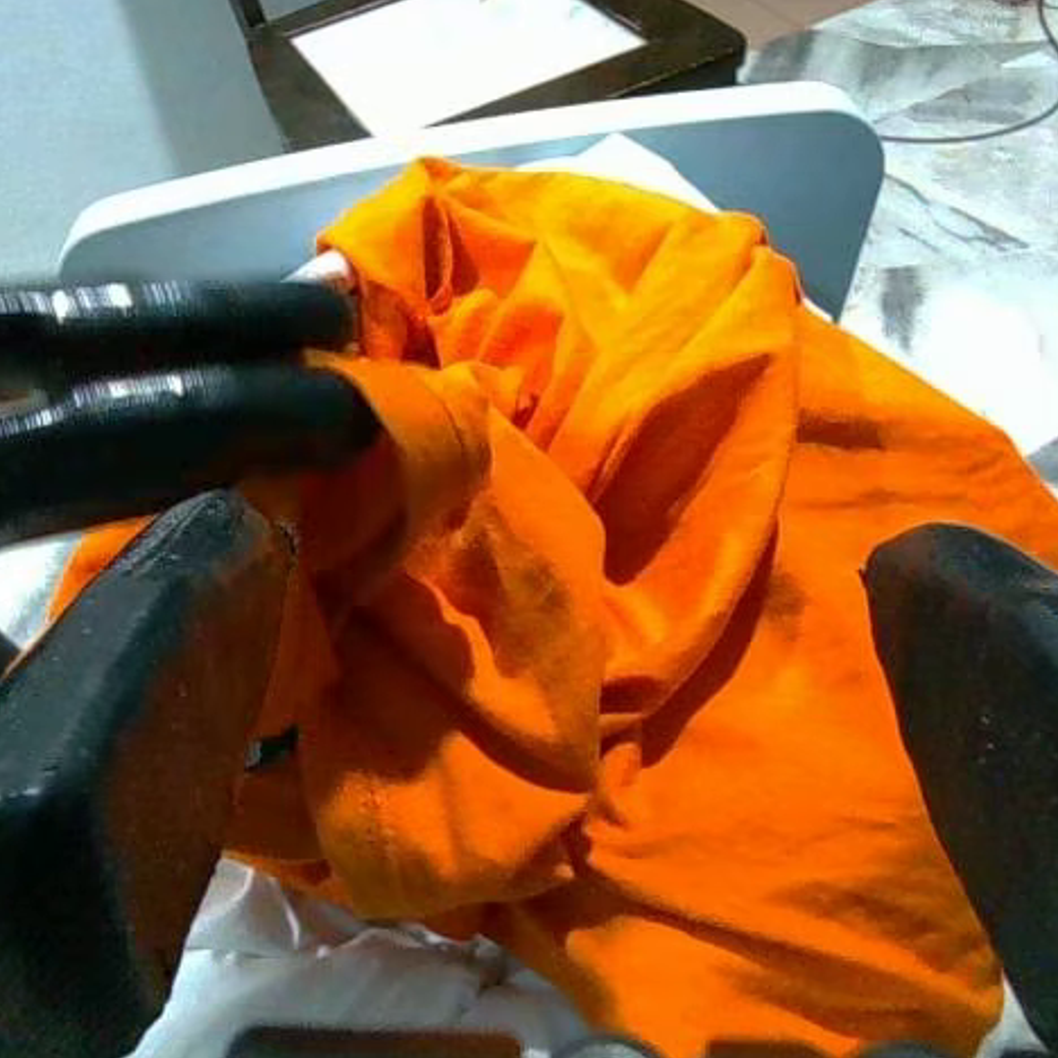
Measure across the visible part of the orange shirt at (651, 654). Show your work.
Actual size ~ 21.9 cm
Opposite edges: (565, 992), (760, 228)
Size in pixels = sqrt((760 - 565)**2 + (992 - 228)**2) = 788 px
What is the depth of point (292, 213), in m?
0.403
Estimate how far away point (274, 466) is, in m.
0.157
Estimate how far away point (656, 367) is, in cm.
23.7
